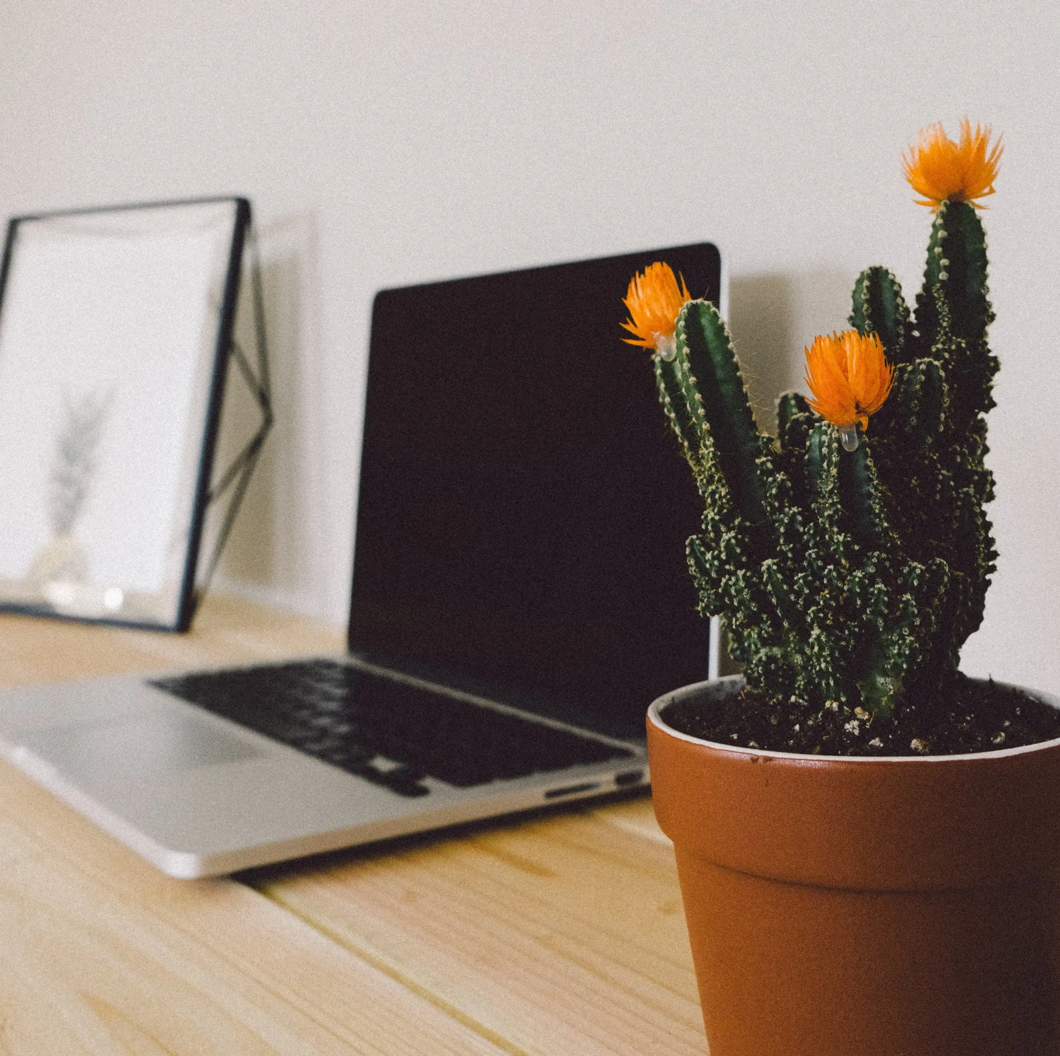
what length is the trackpad
Answer:
Around 9.4cm, longest side.
How long would a straight line from the laptop screen at column 527, row 494 to the trackpad at column 137, row 746 be?
Answer:
Straight line: 21.1cm.
Give the true size of the cactus at column 864, row 509 along its longest axis.
Answer:
I make the cactus at column 864, row 509 about 16.8cm.
Okay, the cactus at column 864, row 509 versus the trackpad: which one's closer to the camera?
Answer:
Closer: the cactus
